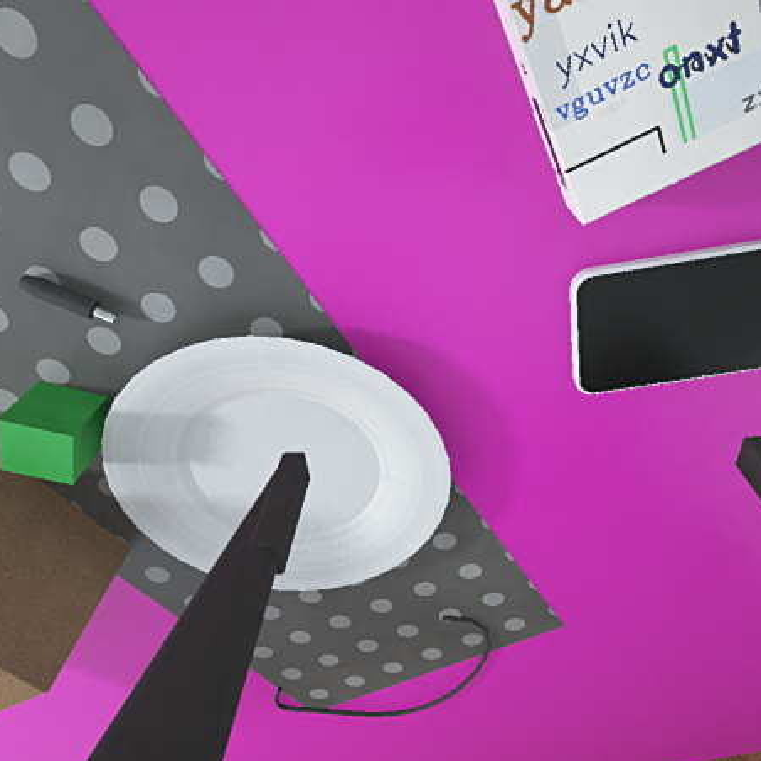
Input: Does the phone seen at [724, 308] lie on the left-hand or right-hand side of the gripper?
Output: Looks like right.
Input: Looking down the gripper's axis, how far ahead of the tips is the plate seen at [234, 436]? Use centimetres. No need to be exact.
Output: Approx. 16 centimetres.
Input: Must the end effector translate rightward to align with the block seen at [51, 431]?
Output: No
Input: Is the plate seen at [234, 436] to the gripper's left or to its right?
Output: Left, judging by the image.
